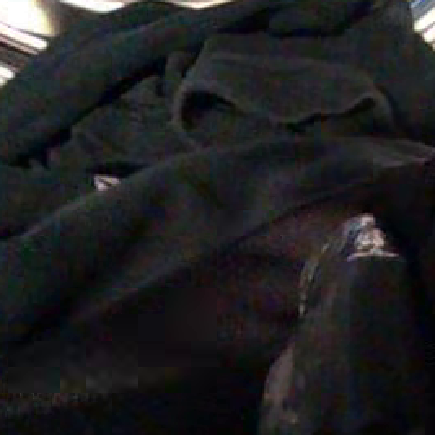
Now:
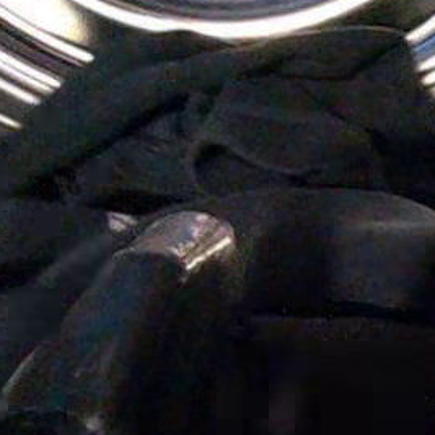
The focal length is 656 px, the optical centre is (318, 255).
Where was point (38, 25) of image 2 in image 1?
[2, 18]
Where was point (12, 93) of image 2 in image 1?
out of view
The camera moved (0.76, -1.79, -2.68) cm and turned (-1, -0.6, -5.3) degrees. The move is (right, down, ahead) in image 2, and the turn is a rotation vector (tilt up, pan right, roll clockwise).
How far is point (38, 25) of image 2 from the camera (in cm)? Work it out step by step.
Same point in image 1: (2, 18)
Lens distortion: small
Without the rotation = (2, 18) rotated by (1, 0.6, 5.3) degrees = (32, -22)
Shift in y = -22 − 25 = -47 px
Pixels from centre = -22 − 255 = -277 px
Depth = (focal length × move down − pixels from centre × move ahead) / shift = (656 × (-1.79) − (-277) × (-2.68)) / (-47) = (-1174.24 − 742.36) / (-47) = -1916.6 / (-47) = 40.8 cm
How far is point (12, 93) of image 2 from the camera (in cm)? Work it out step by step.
Same point in image 1: out of view, so can't triangulate
Depth ≈ 40.2 cm
